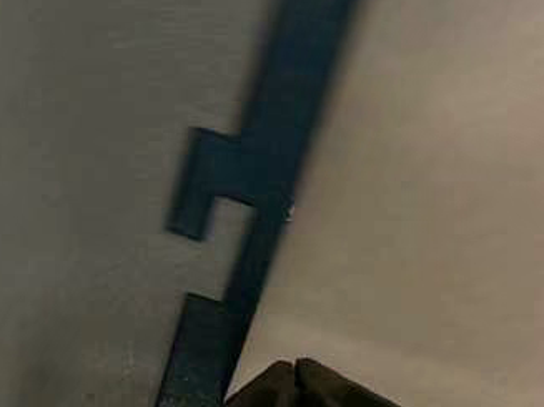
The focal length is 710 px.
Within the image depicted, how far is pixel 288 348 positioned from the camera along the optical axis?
0.16 metres

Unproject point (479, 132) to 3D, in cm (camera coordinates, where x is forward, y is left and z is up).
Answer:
(14.1, -4.1, 1.4)

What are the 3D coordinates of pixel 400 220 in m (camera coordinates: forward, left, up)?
(0.150, -0.027, -0.004)

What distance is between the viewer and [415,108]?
0.462ft

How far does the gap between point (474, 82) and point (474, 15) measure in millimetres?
12

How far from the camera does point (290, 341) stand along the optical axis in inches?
6.38

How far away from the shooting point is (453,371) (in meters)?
0.16

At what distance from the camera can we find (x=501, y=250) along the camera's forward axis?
150 mm

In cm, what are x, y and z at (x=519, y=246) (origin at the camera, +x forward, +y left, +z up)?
(14.9, -5.2, -0.9)

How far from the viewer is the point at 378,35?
136 millimetres

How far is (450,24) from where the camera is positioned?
13.5cm

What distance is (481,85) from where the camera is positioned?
0.454 feet

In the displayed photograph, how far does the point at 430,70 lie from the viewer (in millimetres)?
138
